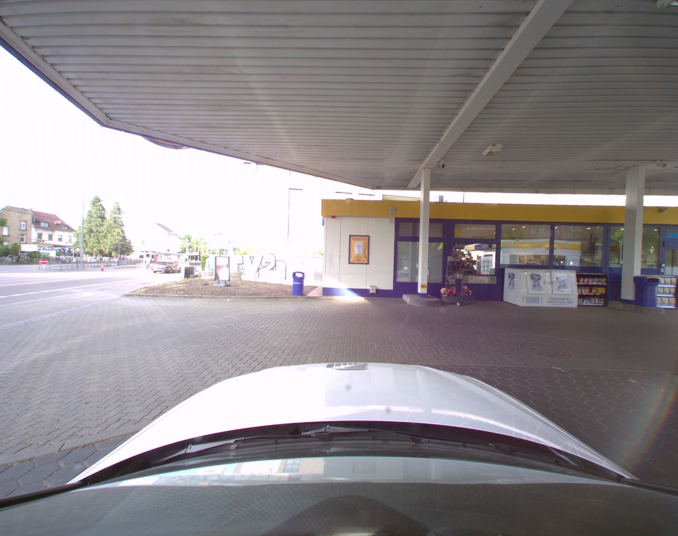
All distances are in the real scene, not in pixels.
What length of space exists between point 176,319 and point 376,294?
6.23 metres

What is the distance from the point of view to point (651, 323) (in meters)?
6.37

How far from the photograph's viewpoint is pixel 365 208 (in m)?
9.24

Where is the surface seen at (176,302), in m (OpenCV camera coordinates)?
(-6.10, 1.31, 9.27)

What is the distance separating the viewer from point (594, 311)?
7.66m

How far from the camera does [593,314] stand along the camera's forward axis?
727 cm

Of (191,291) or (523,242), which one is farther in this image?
(523,242)

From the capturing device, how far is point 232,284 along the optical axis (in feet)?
47.9

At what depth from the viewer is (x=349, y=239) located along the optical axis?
9.34 metres

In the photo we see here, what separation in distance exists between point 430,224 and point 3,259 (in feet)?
181

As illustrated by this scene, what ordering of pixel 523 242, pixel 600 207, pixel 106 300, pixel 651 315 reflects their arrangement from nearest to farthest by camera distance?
pixel 651 315
pixel 600 207
pixel 106 300
pixel 523 242

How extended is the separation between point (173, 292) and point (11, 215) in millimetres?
84063

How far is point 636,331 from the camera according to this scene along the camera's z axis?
577 cm

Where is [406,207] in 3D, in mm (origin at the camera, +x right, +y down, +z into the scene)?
(2286, -2109, 9185)

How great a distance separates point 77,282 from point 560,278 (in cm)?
2676

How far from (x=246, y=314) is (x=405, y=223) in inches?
243

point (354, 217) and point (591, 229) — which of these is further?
point (591, 229)

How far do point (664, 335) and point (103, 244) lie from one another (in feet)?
284

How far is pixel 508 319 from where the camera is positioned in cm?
645

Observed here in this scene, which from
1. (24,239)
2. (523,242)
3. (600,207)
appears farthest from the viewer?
(24,239)

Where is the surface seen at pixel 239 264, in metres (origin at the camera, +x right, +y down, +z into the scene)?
(-7.76, -0.17, 18.90)

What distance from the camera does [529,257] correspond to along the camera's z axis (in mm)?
13867

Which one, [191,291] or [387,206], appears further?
[191,291]
